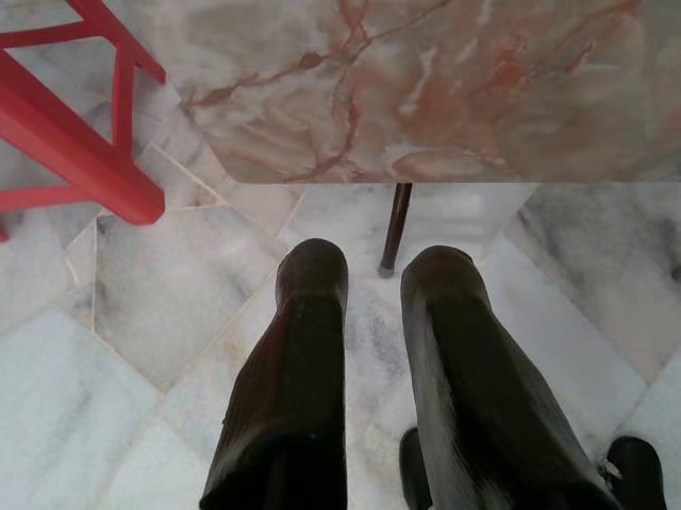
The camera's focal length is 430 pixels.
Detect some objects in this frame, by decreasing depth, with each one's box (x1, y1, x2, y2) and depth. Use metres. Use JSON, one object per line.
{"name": "black shoe", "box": [608, 437, 667, 510], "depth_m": 0.578}
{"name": "red plastic stool", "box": [0, 0, 166, 224], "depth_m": 0.507}

